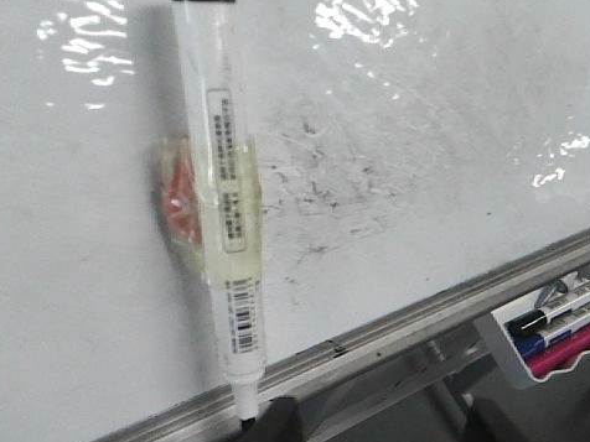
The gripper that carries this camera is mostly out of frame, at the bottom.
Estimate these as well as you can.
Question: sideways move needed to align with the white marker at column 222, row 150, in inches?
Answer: From here, 1.7 inches left.

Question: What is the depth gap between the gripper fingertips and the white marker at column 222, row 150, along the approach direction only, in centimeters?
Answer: Approximately 6.7 centimeters.

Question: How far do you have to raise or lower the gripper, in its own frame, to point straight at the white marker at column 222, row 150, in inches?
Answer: Shift 1.7 inches up.

